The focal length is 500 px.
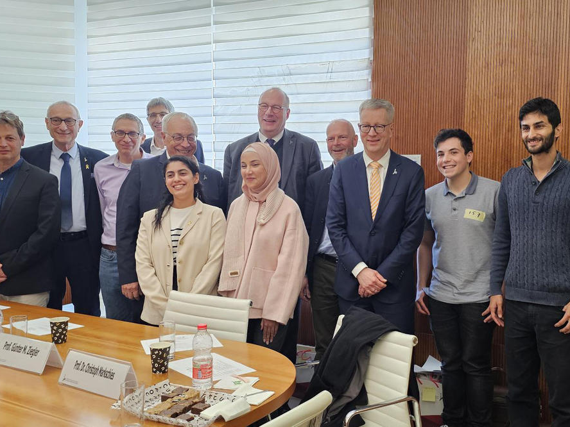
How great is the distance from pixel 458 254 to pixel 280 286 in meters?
1.15

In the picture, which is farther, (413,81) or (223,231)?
(413,81)

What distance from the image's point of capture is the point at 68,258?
3.75 m

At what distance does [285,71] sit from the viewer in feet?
14.7

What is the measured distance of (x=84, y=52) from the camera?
17.1 feet

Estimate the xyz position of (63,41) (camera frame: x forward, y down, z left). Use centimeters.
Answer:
(512, -178, 230)

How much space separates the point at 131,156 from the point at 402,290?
2267mm

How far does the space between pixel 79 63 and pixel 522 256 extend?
4602mm

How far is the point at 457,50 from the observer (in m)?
3.68

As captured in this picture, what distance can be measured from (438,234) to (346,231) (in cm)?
60

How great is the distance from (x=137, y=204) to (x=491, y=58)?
2.70 metres

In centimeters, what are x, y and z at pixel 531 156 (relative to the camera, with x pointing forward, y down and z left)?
(288, -32, -141)

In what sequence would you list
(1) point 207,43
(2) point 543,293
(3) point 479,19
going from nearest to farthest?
(2) point 543,293, (3) point 479,19, (1) point 207,43

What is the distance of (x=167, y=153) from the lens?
3.47 m

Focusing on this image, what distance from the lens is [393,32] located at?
3.88 m

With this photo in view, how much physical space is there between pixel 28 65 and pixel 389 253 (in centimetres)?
416

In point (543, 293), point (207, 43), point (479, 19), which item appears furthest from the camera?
point (207, 43)

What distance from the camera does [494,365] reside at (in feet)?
12.0

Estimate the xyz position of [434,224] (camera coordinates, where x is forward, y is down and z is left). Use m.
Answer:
(3.26, 0.07, -0.97)

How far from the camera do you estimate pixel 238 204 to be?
3.12m

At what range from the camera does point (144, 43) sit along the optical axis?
199 inches

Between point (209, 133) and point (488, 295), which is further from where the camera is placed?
point (209, 133)

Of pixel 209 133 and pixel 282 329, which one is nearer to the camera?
pixel 282 329
